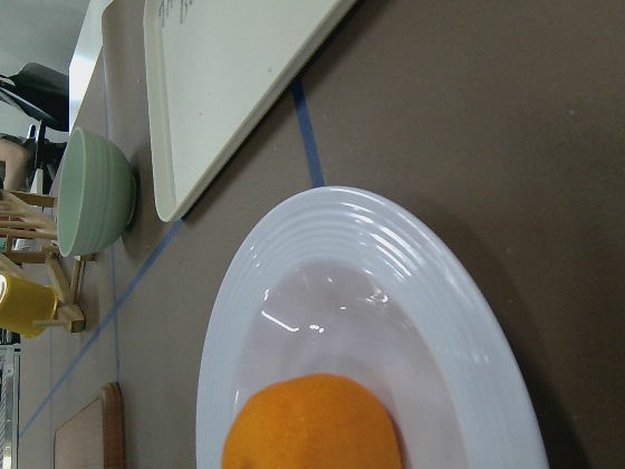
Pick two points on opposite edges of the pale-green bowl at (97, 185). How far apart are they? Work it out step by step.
Actual size: about 11.8 cm
Edges: (96, 134), (96, 251)
Apparent size = 251 - 134 = 117 px
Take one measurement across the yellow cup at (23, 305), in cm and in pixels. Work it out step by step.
Actual size: about 6.9 cm
Edges: (15, 331), (31, 281)
Apparent size = sqrt((31 - 15)^2 + (331 - 281)^2) = 52 px
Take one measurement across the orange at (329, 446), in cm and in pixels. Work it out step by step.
Actual size: about 6.8 cm
Edges: (224, 446), (397, 446)
Apparent size = 397 - 224 = 173 px
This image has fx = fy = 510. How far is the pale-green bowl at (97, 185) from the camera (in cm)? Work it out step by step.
Depth = focal length * actual size / apparent size = 510 * 11.8 / 117 = 51.4 cm
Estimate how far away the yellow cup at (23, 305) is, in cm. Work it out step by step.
Depth = focal length * actual size / apparent size = 510 * 6.9 / 52 = 67.7 cm
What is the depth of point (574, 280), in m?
0.161
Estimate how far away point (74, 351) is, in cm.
73.7
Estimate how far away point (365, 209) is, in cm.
18.7
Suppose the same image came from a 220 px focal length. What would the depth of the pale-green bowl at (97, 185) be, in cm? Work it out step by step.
Depth = focal length * actual size / apparent size = 220 * 11.8 / 117 = 22.2 cm
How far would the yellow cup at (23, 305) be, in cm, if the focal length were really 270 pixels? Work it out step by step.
Depth = focal length * actual size / apparent size = 270 * 6.9 / 52 = 35.8 cm
